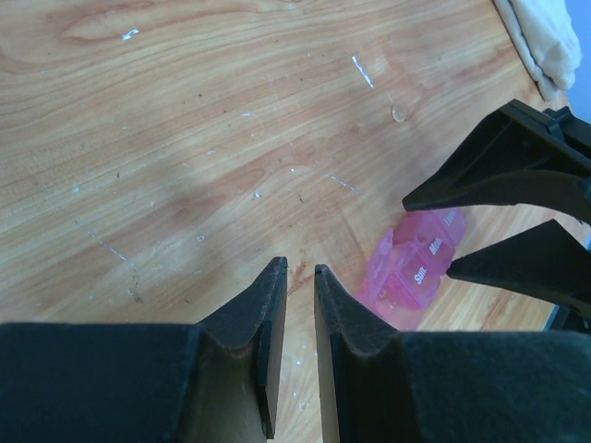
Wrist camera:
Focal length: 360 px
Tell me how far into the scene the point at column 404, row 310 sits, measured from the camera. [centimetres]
24.0 centimetres.

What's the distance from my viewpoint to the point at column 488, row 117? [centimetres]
20.2 centimetres.

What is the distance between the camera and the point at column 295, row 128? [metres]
0.218 metres.

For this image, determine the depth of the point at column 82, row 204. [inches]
5.9 inches.

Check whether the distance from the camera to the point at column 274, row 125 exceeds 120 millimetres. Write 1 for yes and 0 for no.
1

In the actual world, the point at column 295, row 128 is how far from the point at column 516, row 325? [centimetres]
27.5 centimetres.

